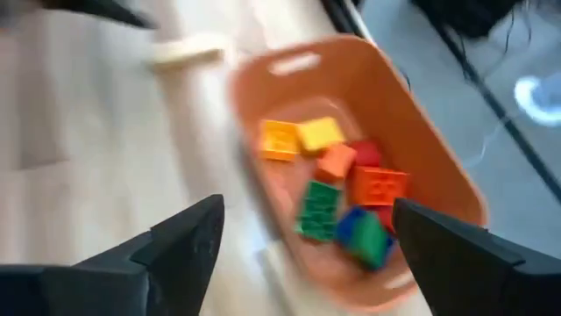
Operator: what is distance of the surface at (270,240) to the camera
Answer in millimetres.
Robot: About 254 mm.
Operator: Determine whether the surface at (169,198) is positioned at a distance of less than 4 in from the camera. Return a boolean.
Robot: False
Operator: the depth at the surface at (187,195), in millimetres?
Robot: About 259 mm.
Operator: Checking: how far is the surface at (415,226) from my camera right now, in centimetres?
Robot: About 9.1 cm.
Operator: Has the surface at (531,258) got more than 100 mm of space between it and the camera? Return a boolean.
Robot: False
